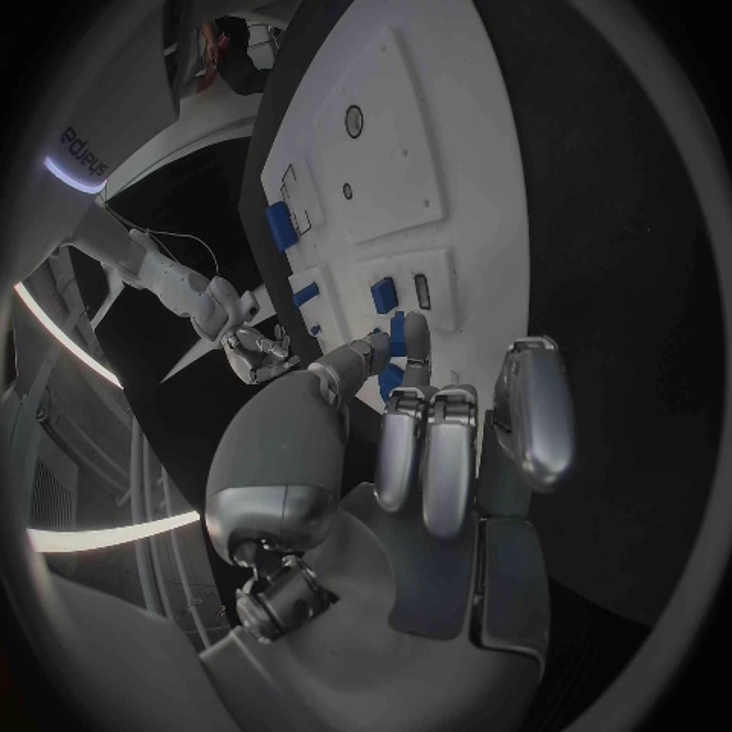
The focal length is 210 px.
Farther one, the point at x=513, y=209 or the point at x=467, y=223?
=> point at x=467, y=223
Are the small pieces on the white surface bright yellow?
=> No, they are blue.
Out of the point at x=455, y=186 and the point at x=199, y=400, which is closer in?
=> point at x=455, y=186
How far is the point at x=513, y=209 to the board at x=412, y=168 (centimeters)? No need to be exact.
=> 6
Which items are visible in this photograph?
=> Two robotic hands, a robot arm, white boards with holes, several blue pieces and light strips are visible.
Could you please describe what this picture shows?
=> A wrist-mounted view shows a metallic robotic hand holding a small blue piece over a white surface with slotted boards, while another robotic arm and hand are visible to the left.
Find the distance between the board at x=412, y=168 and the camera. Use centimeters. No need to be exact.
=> 10
